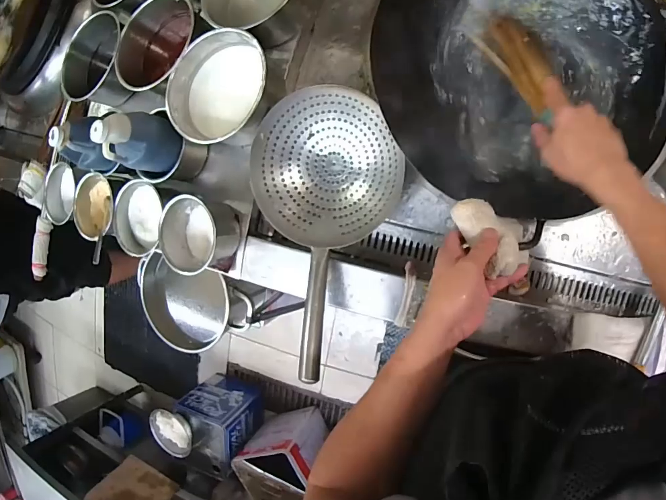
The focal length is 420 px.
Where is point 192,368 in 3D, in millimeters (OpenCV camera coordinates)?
(-612, 485, 1630)

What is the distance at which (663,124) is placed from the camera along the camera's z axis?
413 millimetres

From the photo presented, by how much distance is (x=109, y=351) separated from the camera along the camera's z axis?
5.852 feet

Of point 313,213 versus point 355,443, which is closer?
point 355,443

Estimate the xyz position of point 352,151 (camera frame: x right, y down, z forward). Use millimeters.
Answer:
(28, -154, 645)

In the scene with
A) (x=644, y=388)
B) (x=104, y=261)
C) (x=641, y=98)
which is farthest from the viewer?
(x=104, y=261)

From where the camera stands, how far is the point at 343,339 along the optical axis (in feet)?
4.78

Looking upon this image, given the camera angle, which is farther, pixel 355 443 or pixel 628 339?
pixel 628 339

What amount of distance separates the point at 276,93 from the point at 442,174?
0.30 metres

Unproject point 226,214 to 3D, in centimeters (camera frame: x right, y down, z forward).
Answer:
(-18.4, -5.7, 69.0)

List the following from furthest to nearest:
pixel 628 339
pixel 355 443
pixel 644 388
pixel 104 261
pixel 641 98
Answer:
pixel 104 261
pixel 628 339
pixel 641 98
pixel 355 443
pixel 644 388

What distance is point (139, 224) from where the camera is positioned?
694 mm

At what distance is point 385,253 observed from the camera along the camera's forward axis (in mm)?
700

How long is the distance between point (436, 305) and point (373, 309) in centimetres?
25.5

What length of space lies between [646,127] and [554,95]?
153mm

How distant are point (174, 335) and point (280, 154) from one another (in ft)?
1.78

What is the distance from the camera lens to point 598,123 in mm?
368

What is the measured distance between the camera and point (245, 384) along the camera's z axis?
5.108 feet

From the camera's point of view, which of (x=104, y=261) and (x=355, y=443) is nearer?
(x=355, y=443)

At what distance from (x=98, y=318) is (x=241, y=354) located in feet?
2.68

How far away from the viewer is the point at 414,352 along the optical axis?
398mm

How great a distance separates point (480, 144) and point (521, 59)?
13.5 cm

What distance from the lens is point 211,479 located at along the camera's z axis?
132.6 centimetres
